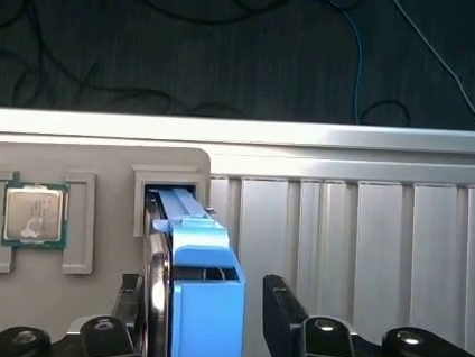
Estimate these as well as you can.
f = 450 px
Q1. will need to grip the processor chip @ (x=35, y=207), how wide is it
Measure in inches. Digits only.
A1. 1.4

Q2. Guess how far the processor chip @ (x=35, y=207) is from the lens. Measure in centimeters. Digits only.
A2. 25.7

